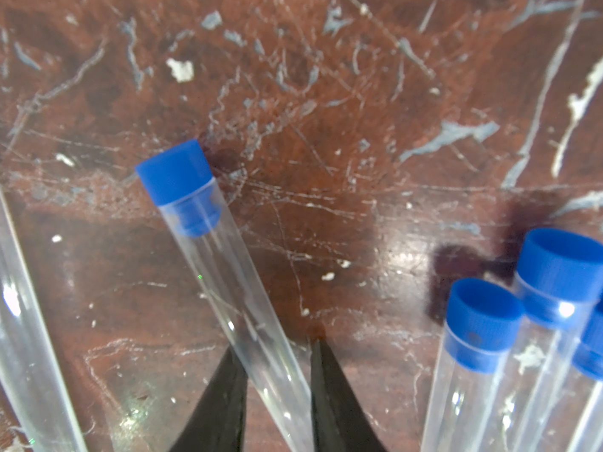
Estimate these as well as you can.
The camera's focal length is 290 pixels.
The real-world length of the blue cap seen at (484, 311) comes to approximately 0.9 in.
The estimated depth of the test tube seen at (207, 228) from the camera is 3.0 in.
